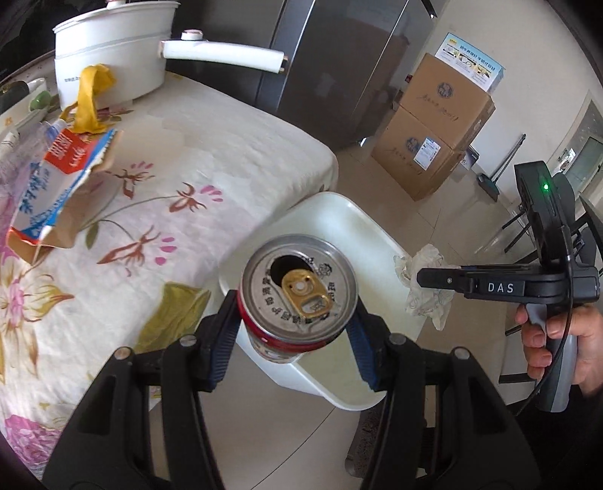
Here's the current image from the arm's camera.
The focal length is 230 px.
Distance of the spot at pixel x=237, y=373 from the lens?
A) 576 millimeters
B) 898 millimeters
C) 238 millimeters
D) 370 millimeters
D

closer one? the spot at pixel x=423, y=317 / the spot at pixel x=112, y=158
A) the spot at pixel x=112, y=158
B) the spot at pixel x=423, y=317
A

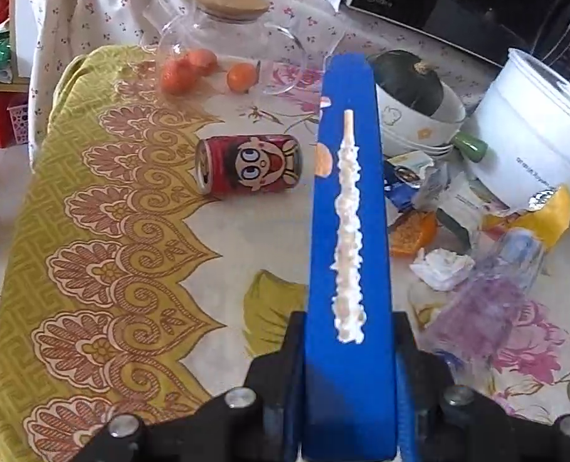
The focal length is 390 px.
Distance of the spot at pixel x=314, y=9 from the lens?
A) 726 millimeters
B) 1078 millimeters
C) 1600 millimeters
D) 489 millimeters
D

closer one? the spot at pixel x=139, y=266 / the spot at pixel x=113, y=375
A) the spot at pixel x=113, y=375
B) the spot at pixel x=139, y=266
A

